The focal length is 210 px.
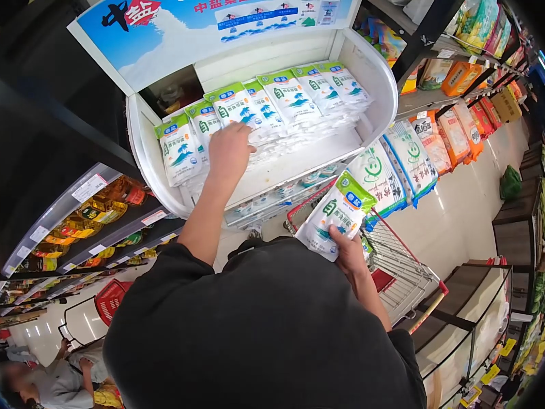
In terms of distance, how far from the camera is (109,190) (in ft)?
1.705

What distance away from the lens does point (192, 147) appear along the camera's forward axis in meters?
0.477

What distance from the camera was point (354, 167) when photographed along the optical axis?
107.6 cm

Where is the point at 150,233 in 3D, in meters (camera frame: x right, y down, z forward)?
(-0.690, 0.162, 1.037)

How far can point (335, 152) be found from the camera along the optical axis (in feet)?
2.162

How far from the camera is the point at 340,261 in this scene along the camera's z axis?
0.436 m

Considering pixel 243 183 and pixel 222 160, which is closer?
pixel 222 160

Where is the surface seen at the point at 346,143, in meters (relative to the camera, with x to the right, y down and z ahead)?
(0.253, -0.206, 0.659)

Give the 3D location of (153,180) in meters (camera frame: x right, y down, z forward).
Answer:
(-0.224, -0.047, 0.349)

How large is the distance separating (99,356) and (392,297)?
60.80 inches

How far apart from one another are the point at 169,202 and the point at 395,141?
1282 millimetres

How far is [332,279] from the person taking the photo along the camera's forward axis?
1.218ft

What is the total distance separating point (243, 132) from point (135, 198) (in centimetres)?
45.5

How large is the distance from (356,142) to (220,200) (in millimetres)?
515

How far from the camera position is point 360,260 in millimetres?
415

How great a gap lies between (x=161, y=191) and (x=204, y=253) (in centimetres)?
15.3

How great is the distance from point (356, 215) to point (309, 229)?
0.349 feet

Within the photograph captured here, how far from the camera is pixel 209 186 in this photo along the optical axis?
0.403 metres

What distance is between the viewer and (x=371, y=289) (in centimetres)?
41.7
